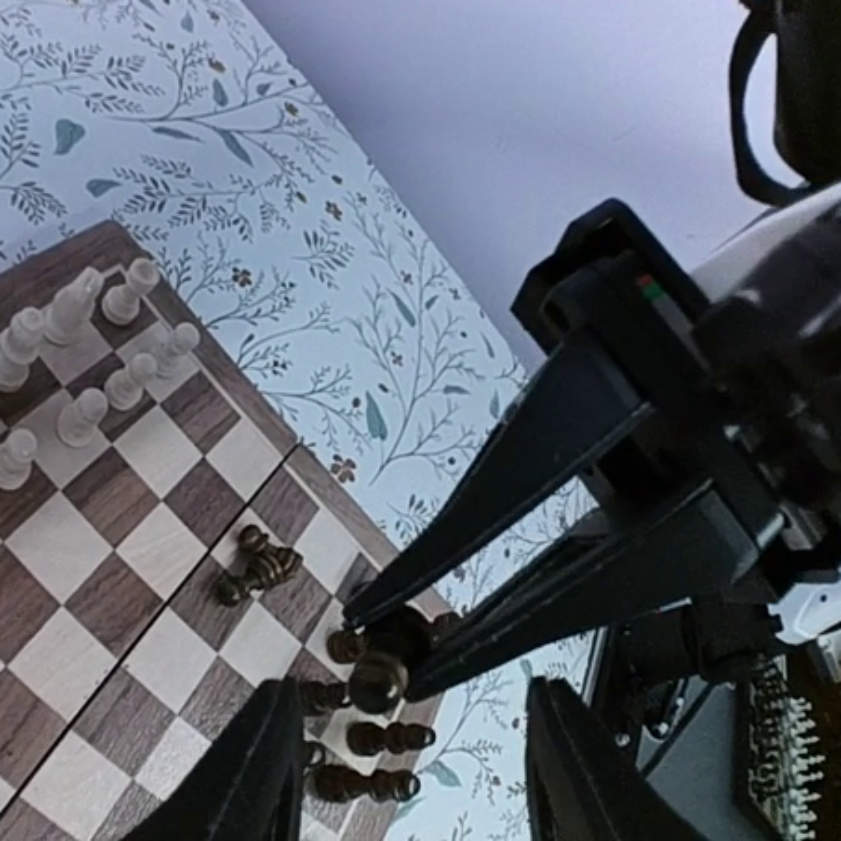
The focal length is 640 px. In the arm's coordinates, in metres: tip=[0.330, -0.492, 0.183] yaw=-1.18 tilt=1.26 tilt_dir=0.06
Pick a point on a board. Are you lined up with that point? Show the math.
Board: at (56, 665)
Going straight down, the gripper lands at: (101, 732)
Offset right in the picture ≈ -0.020 m
Offset up in the picture ≈ 0.019 m
Picture right, in the arm's axes = (cos(yaw), sin(yaw)) = (cos(-1.18), sin(-1.18)) = (0.381, -0.925)
Picture up, in the arm's axes = (-sin(yaw), cos(yaw)) = (0.925, 0.381)
Move = offset right × picture right + offset up × picture up = -0.020 × (0.381, -0.925) + 0.019 × (0.925, 0.381) = (0.010, 0.026) m
New position = tip + move = (0.330, -0.492) + (0.010, 0.026) = (0.340, -0.466) m
Length of the move = √(0.010² + 0.026²) = 0.028 m
Lined up (within 0.02 m)? 0.028 ≥ 0.02, so no
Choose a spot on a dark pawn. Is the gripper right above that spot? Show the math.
Dark pawn: at (371, 739)
Going straight down, the gripper lands at: (101, 732)
Offset right in the picture ≈ 0.113 m
Offset up in the picture ≈ 0.016 m
Picture right, in the arm's axes = (cos(yaw), sin(yaw)) = (cos(-1.18), sin(-1.18)) = (0.381, -0.925)
Picture up, in the arm's axes = (-sin(yaw), cos(yaw)) = (0.925, 0.381)
Move = offset right × picture right + offset up × picture up = 0.113 × (0.381, -0.925) + 0.016 × (0.925, 0.381) = (0.058, -0.098) m
New position = tip + move = (0.330, -0.492) + (0.058, -0.098) = (0.388, -0.590) m
Length of the move = √(0.058² + (-0.098)²) = 0.114 m
Lined up (within 0.02 m)? 0.114 ≥ 0.02, so no
